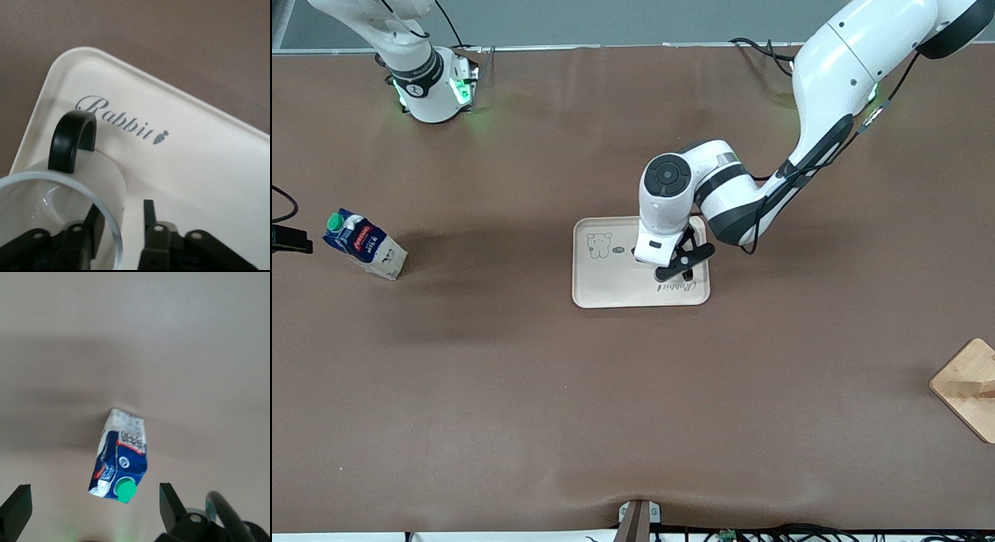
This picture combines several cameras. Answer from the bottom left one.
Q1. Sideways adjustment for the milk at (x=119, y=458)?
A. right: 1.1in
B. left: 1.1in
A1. A

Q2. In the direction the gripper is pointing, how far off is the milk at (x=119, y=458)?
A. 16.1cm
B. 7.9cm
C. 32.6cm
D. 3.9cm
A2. A

